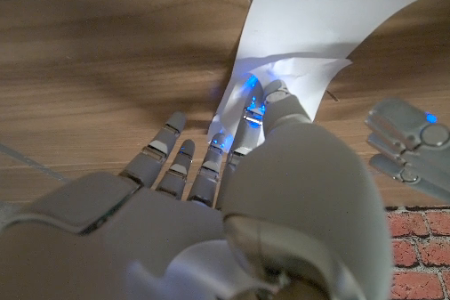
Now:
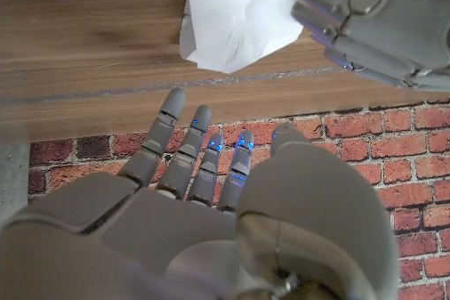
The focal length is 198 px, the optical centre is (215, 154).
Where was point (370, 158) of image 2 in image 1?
[421, 264]
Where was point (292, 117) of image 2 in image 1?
hidden
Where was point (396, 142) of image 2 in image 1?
out of view
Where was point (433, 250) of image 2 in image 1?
out of view
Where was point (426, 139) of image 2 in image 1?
out of view
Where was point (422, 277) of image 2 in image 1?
out of view
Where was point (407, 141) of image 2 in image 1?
out of view
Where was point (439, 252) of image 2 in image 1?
out of view
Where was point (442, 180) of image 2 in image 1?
out of view
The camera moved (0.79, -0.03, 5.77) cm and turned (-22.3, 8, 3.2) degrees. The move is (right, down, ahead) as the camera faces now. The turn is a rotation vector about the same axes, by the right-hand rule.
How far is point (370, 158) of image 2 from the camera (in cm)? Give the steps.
Same point in image 1: (421, 264)
Lens distortion: small, but non-square pixels can throw off triangulation
Estimated depth ≈ 58.1 cm
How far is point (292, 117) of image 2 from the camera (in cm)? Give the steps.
Same point in image 1: hidden, so can't triangulate
Estimated depth ≈ 56.7 cm
